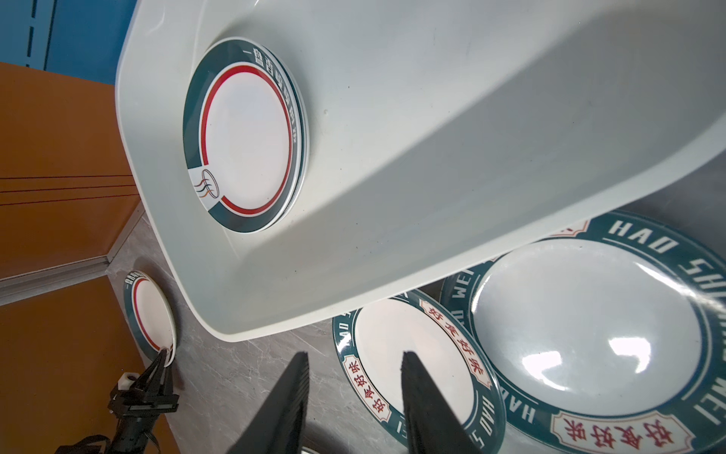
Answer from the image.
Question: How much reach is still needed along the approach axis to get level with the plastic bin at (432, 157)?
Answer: That'd be 15.9 cm.

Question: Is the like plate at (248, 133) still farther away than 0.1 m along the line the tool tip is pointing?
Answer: Yep

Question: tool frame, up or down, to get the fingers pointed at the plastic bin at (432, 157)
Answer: It's up in the gripper's frame.

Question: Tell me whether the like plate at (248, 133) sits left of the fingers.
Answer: Yep

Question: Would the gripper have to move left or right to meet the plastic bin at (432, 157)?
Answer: Easy: right.

